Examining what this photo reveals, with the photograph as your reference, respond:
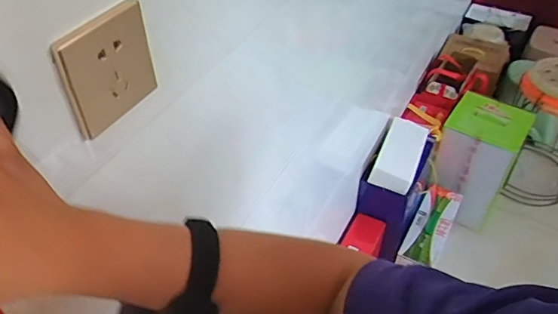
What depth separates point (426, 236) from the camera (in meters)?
1.508

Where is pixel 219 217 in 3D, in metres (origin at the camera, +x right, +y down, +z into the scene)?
(-0.187, 0.189, 1.556)

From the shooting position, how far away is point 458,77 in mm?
1723

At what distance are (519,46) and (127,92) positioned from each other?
1850 millimetres

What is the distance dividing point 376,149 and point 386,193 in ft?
0.482

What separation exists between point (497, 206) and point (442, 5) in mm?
834

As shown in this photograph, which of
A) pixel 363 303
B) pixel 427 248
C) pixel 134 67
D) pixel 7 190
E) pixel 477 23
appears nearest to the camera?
pixel 7 190

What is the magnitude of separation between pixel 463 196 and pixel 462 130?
23.0 centimetres

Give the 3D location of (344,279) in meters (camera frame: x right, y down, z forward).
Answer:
(0.054, 0.100, 0.403)

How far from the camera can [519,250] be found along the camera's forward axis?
179.1 cm

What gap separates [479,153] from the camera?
5.261 ft

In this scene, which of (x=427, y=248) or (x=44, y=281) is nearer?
(x=44, y=281)

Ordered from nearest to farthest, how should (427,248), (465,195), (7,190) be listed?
(7,190)
(427,248)
(465,195)

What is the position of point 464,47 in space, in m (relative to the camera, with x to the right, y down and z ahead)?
(0.688, -0.403, 1.827)

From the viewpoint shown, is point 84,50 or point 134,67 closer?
point 84,50

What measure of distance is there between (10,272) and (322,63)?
149.8 centimetres

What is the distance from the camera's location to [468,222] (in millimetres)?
1762

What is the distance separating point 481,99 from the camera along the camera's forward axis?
1551 mm

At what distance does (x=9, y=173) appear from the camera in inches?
11.42

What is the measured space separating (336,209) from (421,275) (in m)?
1.182

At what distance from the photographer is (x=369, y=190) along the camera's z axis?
1.392 meters

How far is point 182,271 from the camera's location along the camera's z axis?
1.137ft

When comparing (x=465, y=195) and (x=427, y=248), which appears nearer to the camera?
(x=427, y=248)
